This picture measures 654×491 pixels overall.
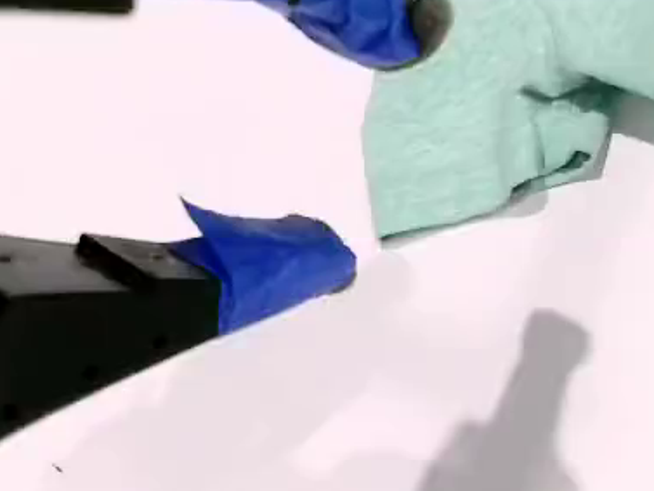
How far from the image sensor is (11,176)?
0.366 meters

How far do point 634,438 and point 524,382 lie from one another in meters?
0.027

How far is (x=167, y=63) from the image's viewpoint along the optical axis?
11.74 inches

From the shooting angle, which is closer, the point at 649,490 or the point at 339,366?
the point at 649,490

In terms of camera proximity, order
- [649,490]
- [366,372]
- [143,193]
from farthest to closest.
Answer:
1. [143,193]
2. [366,372]
3. [649,490]

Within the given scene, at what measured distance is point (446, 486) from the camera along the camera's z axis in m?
0.171

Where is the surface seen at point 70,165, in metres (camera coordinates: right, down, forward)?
(-0.105, -0.036, 0.332)

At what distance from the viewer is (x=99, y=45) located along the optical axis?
1.103ft

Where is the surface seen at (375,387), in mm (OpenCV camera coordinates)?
(13, 41, 192)

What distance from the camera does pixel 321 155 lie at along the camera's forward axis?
9.02 inches

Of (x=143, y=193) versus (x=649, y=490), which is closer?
(x=649, y=490)

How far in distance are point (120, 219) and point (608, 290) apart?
7.86 inches

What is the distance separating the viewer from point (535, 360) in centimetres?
16.3

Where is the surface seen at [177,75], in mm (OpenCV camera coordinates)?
(-54, -69, 291)

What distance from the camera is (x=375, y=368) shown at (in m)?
0.193

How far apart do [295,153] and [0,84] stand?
220 mm

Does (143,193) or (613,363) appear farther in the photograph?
(143,193)

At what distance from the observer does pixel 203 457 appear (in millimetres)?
232

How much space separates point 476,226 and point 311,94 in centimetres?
8.2

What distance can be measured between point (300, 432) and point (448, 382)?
5.2 cm

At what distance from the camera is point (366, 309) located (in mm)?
200

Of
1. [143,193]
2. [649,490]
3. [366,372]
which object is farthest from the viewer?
[143,193]
